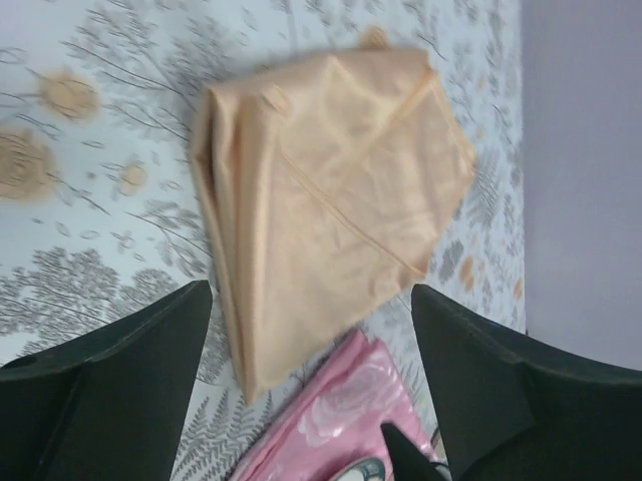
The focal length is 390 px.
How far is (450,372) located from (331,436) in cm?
35.6

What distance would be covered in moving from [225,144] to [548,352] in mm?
171

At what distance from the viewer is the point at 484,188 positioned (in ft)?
1.684

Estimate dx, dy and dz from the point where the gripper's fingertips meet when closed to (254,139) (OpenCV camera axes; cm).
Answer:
(-2.9, -7.2, 5.5)

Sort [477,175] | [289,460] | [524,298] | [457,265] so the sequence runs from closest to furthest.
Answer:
[289,460] → [477,175] → [457,265] → [524,298]

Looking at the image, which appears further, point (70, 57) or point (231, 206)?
point (231, 206)

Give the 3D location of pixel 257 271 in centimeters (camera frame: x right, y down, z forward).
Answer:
(-3.4, 1.6, 24.2)

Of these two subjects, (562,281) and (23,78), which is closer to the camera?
(23,78)

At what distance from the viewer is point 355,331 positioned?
393mm

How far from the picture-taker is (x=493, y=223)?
0.575 meters

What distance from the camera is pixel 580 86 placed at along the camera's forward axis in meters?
0.468

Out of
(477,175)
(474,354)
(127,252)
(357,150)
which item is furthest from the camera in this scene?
(477,175)

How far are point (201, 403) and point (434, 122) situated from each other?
1.046ft

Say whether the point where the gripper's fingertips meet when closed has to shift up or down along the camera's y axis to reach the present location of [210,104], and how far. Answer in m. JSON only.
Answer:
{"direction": "up", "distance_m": 0.088}

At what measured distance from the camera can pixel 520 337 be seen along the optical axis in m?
0.093

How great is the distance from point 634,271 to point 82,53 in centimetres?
76.1

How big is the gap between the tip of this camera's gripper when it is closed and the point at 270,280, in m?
0.148

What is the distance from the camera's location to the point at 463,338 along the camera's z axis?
0.100 m

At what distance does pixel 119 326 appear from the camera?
0.097 meters

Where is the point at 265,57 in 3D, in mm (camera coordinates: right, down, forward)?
(-28, -111, 233)

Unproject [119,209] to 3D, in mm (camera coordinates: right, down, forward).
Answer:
(-100, -18, 203)

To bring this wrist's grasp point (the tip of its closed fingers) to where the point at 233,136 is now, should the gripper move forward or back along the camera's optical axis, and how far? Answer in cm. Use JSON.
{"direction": "forward", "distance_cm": 5.5}

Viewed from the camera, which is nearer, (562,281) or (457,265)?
(457,265)

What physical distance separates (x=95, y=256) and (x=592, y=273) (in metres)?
0.763

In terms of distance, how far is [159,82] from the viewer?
0.197 metres

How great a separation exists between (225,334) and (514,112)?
0.458m

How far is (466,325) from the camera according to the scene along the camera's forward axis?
0.330ft
